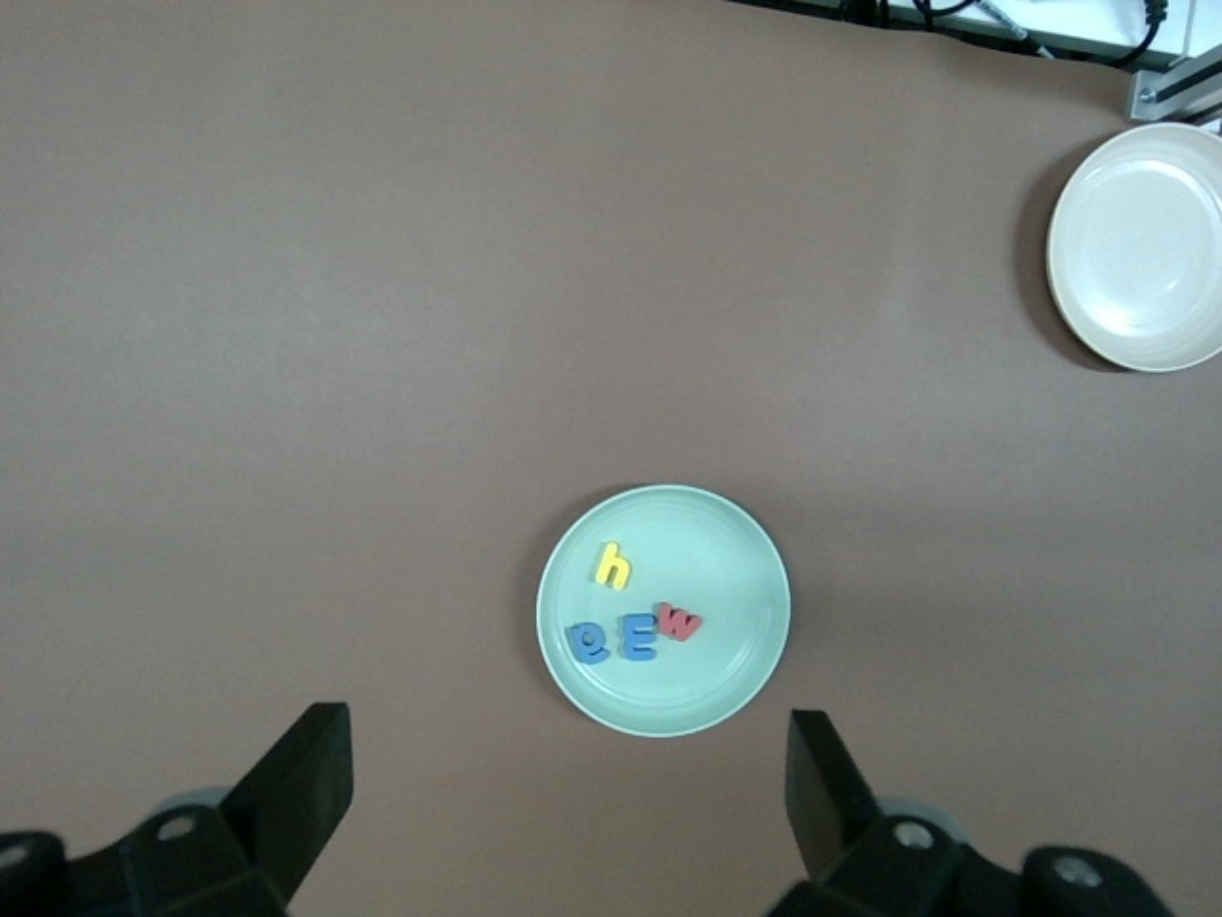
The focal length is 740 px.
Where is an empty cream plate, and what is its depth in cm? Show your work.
Location: (1144, 249)
Edge pixels: (1133, 128), (1133, 369)
Apparent size = 369 − 128 = 241 px
Actual size ≈ 19.5 cm
Depth = focal length × actual size ÷ apparent size = 740 × 19.5 ÷ 241 = 59.9 cm
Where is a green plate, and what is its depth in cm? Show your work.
Location: (726, 554)
Edge pixels: (572, 702), (754, 520)
Apparent size = √((754 − 572)² + (702 − 520)²) = 257 px
Actual size ≈ 20.0 cm
Depth = focal length × actual size ÷ apparent size = 740 × 20.0 ÷ 257 = 57.6 cm
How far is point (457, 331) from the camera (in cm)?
57.0
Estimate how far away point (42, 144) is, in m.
0.53
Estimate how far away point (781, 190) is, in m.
0.59
